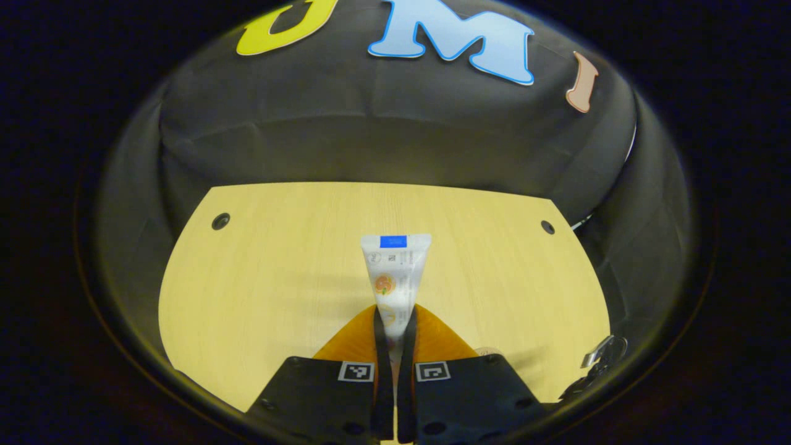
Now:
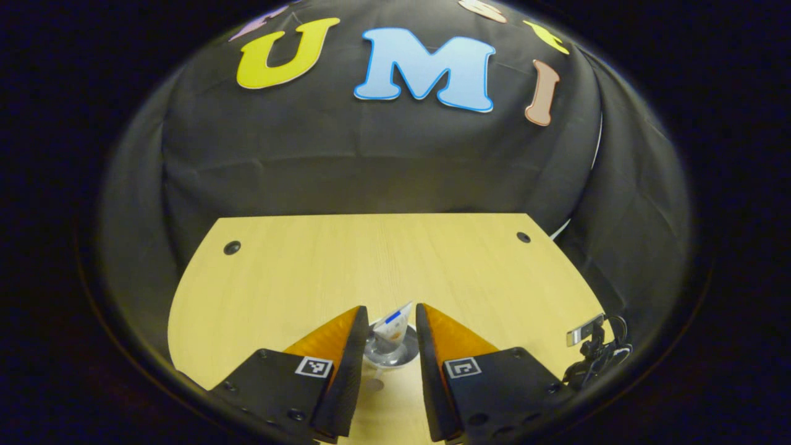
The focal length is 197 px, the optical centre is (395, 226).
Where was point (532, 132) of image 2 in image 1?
[570, 116]
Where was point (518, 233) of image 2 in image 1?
[542, 222]
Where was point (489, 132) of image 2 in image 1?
[526, 107]
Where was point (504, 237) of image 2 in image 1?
[528, 225]
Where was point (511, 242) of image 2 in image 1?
[535, 231]
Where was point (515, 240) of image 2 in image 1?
[538, 230]
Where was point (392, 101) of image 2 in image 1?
[414, 60]
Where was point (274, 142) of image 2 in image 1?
[272, 102]
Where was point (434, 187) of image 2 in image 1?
[456, 159]
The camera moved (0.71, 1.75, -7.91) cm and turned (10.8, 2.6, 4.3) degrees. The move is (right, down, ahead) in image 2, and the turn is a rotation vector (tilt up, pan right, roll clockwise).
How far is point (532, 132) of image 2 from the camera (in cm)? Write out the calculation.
Same point in image 1: (570, 116)
Lens distortion: too large to triangulate
Depth by eye ~ 48.1 cm
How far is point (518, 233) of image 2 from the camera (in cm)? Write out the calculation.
Same point in image 1: (542, 222)
Lens distortion: too large to triangulate
Depth by eye ~ 58.2 cm
